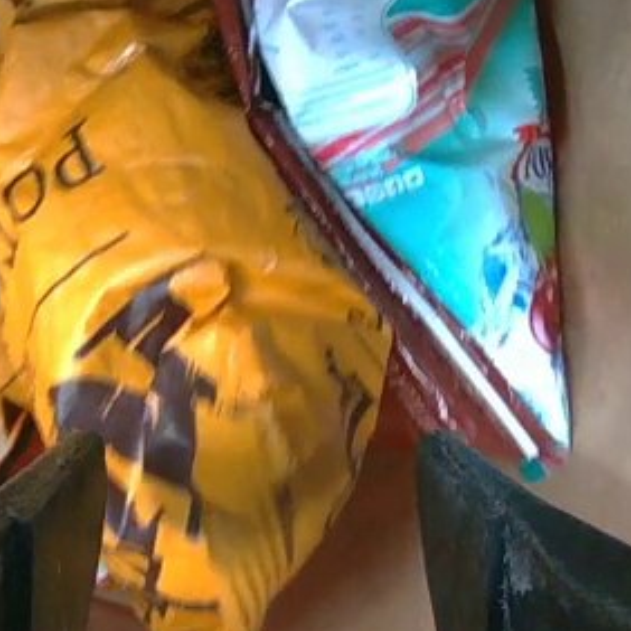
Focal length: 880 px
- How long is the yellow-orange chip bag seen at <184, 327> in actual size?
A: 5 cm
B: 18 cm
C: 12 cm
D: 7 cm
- C
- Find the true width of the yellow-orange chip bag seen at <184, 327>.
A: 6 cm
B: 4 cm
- A
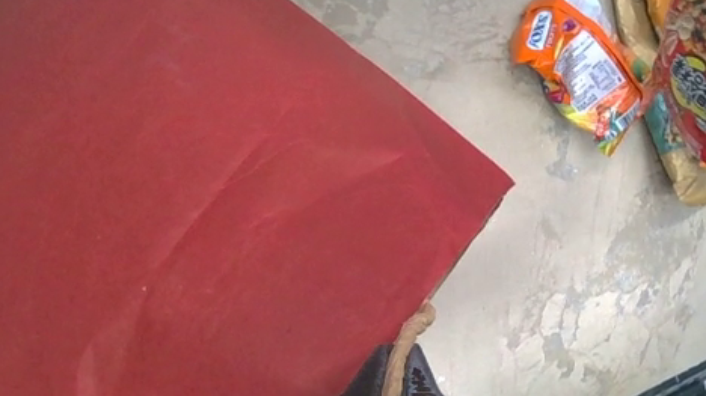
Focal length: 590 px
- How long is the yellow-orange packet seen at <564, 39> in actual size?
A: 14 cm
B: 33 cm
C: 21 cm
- A
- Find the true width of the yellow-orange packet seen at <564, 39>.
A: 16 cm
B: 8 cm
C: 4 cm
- B
